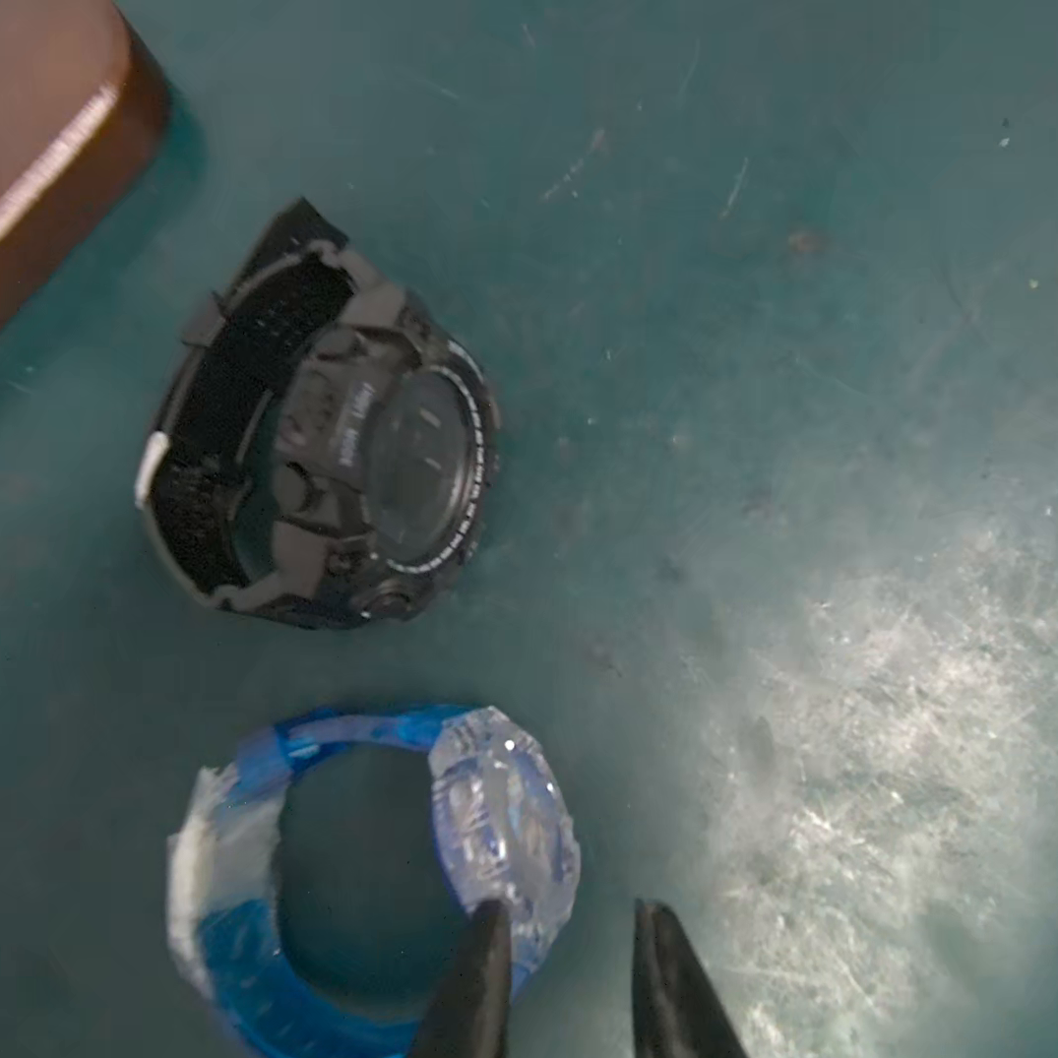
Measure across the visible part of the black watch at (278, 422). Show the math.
True span ≈ 7.3 cm
Edges: (183, 339), (452, 575)
Span in the image = √((452 - 183)² + (575 - 339)²) = 358 px
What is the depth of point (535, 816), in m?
0.128
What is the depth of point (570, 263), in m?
0.156
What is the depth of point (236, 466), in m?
0.150
